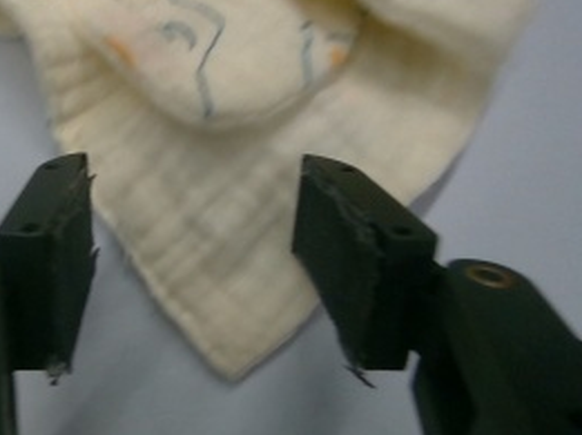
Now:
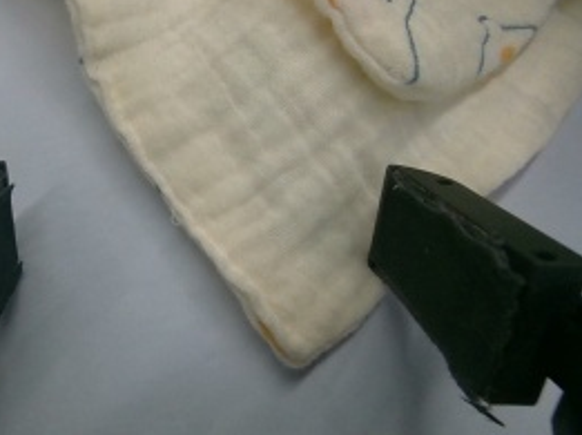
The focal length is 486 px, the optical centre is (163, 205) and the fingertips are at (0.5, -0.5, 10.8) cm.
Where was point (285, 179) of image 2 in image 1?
[212, 211]
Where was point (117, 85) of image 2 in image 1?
[77, 143]
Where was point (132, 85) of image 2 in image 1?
[88, 141]
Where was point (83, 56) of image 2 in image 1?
[51, 119]
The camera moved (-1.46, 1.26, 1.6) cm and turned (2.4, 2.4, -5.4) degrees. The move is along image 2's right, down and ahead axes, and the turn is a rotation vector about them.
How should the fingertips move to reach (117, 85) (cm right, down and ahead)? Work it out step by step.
In image 1: (77, 143)
Lens distortion: small
Corrected for the turn = (77, 143) rotated by (-2.4, -2.4, 5.4) degrees = (62, 154)
Shift in y = 154 - 85 = 69 px
Pixels from centre = 154 - 205 = -51 px
Depth = (focal length * move down - pixels from centre * move ahead) / shift = (486 * 1.26 - (-51) * 1.6) / 69 = (612.36 - (-81.6)) / 69 = 693.96 / 69 = 10.1 cm
Right of the camera = (x - centre x) * depth / focal length = (117 - 163) * 10.1 / 486 = -1.0 cm
Down from the camera = (y - centre y) * depth / focal length = (85 - 205) * 10.1 / 486 = -2.5 cm
From the fingertips = (right, down, depth) - fingertips = (-1.0, -2.5, 10.1) - (0.5, -0.5, 10.8) = (-1.5, -2.0, -0.7) cm
Between the fingers? no
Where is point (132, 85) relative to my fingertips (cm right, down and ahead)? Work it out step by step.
In image 1: (88, 141)
Lens distortion: small
Corrected for the turn = (88, 141) rotated by (-2.4, -2.4, 5.4) degrees = (73, 153)
Shift in y = 153 - 85 = 68 px
Pixels from centre = 153 - 205 = -52 px
Depth = (focal length * move down - pixels from centre * move ahead) / shift = (486 * 1.26 - (-52) * 1.6) / 68 = (612.36 - (-83.2)) / 68 = 695.56 / 68 = 10.2 cm
Right of the camera = (x - centre x) * depth / focal length = (132 - 163) * 10.2 / 486 = -0.7 cm
Down from the camera = (y - centre y) * depth / focal length = (85 - 205) * 10.2 / 486 = -2.5 cm
From the fingertips = (right, down, depth) - fingertips = (-0.7, -2.5, 10.2) - (0.5, -0.5, 10.8) = (-1.2, -2.0, -0.6) cm
Between the fingers? no
